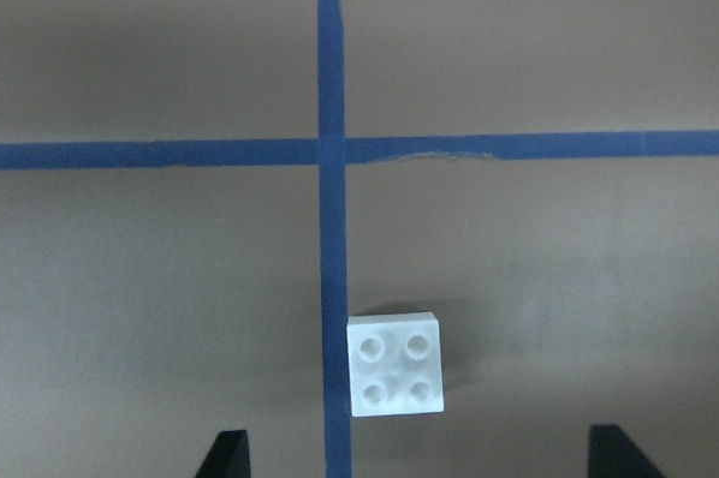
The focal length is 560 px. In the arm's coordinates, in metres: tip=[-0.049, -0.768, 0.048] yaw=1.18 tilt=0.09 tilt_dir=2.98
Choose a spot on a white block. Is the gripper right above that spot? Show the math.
White block: pixel (394, 351)
Spot straight below the gripper: (410, 402)
Offset right in the picture ≈ -0.005 m
Offset up in the picture ≈ 0.018 m
Picture right, in the arm's axes = (cos(yaw), sin(yaw)) = (cos(1.18), sin(1.18)) = (0.381, 0.925)
Picture up, in the arm's axes = (-sin(yaw), cos(yaw)) = (-0.925, 0.381)
Move = offset right * picture right + offset up * picture up = -0.005 * (0.381, 0.925) + 0.018 * (-0.925, 0.381) = (-0.019, 0.002) m
Goal = tip + move = (-0.049, -0.768) + (-0.019, 0.002) = (-0.068, -0.766) m
Length of the move = sqrt((-0.019)^2 + 0.002^2) = 0.019 m
Lined up (within 0.02 m)? 0.019 < 0.02, so yes
